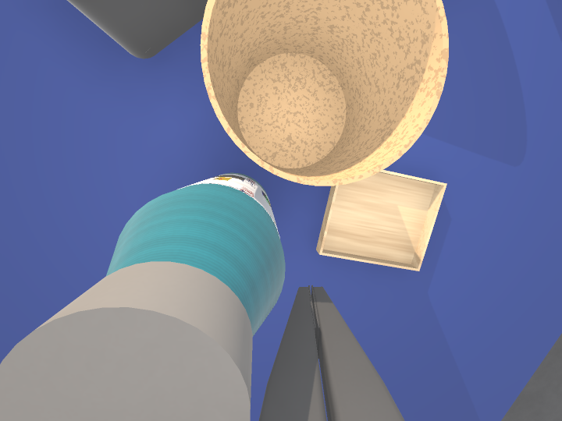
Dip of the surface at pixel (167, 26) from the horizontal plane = 90°
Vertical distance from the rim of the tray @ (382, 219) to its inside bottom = 0.8 centimetres
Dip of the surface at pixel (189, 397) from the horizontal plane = 0°
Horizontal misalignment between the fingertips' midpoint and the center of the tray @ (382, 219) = 6.4 centimetres
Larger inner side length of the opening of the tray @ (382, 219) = 7.0 centimetres
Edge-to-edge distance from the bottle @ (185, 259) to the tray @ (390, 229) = 3.7 centimetres
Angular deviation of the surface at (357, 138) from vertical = 2°
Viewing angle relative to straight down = 12°
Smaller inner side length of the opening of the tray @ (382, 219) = 5.9 centimetres
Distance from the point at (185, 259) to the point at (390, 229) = 16.2 centimetres
